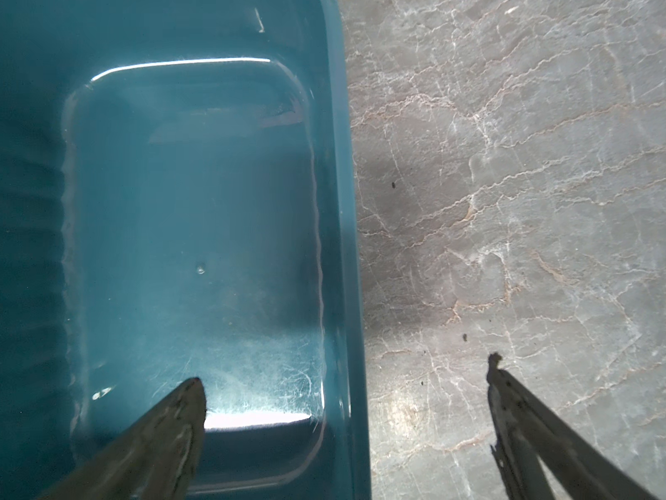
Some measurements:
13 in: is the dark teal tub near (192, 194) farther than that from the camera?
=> no
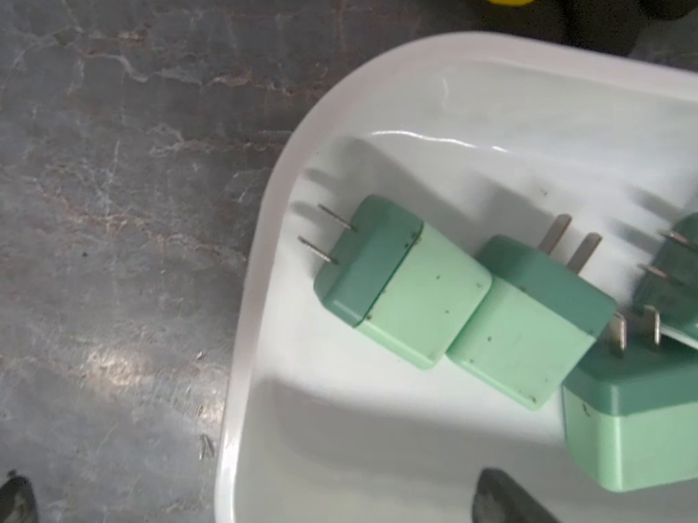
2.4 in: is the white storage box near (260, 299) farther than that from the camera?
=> yes
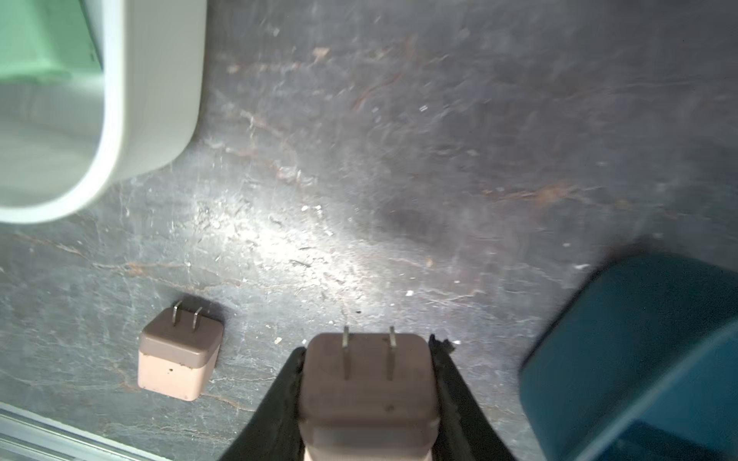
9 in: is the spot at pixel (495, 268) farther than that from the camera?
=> no
